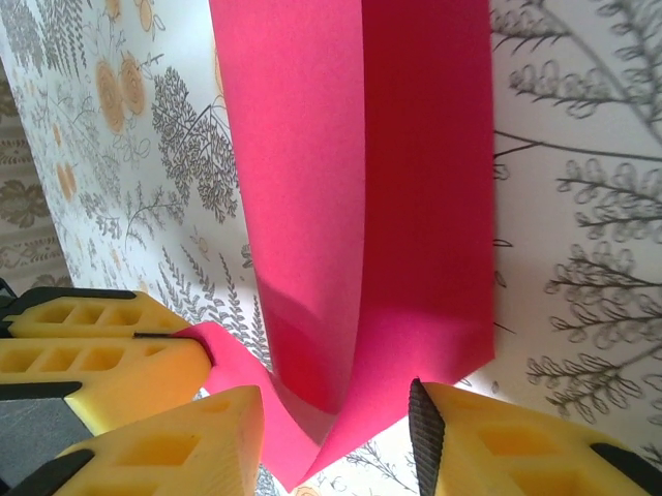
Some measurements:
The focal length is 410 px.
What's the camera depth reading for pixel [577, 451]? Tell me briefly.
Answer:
61 mm from the camera.
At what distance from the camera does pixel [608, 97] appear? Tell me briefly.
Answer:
It's about 64 mm away.
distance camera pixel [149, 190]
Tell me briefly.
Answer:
That's 226 mm.
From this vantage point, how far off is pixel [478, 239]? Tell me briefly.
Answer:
Pixel [478, 239] sits about 83 mm away.
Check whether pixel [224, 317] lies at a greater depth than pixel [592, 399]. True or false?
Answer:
True
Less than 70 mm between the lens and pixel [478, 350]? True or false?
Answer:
False
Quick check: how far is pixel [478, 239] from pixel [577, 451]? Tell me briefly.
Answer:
Straight line: 40 mm.
